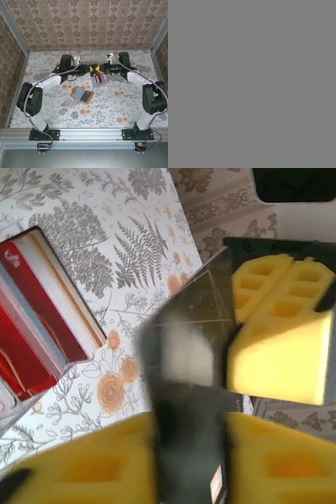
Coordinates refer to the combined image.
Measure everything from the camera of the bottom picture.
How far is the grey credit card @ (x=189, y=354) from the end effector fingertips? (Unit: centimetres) 2.1 cm
